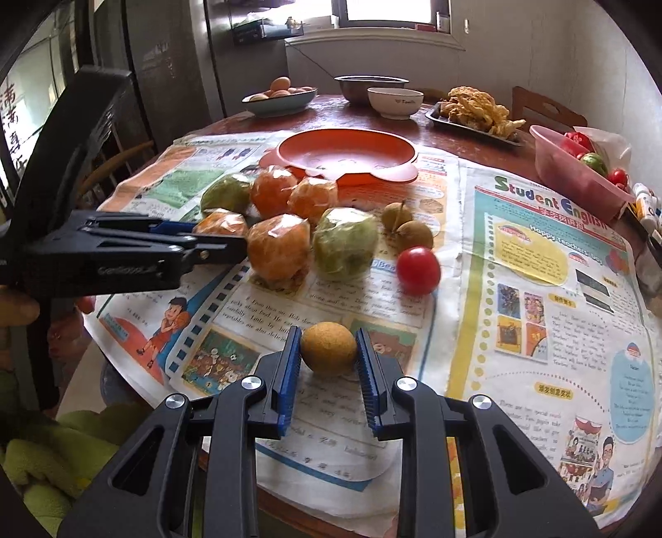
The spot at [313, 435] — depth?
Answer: ~10.2 centimetres.
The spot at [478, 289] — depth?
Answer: ~15.0 centimetres.
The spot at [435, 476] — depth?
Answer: ~3.9 centimetres.
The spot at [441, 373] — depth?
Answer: ~11.7 centimetres.
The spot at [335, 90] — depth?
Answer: ~108.2 centimetres.
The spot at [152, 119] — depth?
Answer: ~81.6 centimetres.
